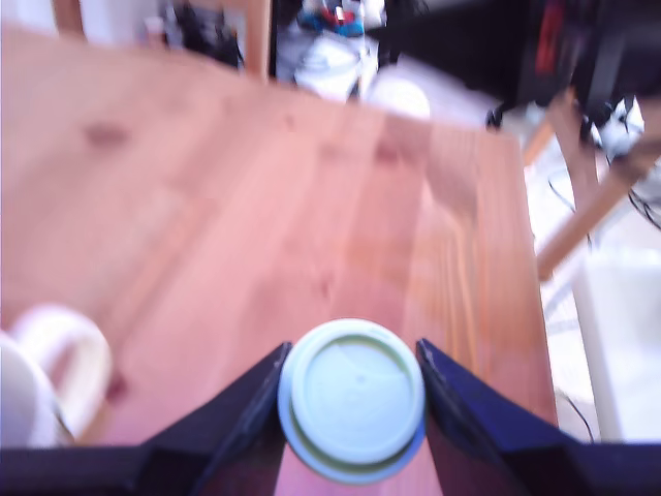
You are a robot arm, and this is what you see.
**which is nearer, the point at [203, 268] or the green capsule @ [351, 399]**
The green capsule @ [351, 399].

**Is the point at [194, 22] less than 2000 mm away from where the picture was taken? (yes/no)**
Yes.

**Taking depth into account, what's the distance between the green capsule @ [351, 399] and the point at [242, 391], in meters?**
About 0.025 m.

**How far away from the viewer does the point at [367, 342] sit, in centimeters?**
About 11.3 cm.

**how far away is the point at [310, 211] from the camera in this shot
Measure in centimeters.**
About 34.0 cm.

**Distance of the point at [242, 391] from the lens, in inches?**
About 3.8 in.

